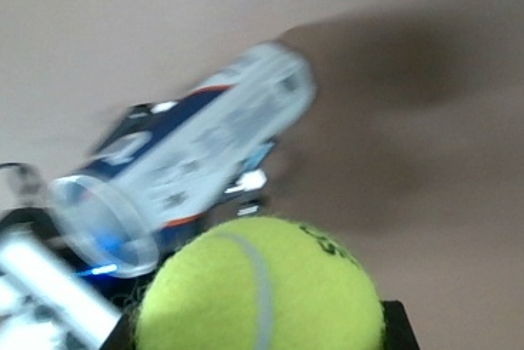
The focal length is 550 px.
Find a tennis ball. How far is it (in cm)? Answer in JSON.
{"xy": [262, 319], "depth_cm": 11.3}
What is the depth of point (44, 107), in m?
0.70
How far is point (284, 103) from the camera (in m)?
0.45
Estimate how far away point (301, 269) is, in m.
0.12
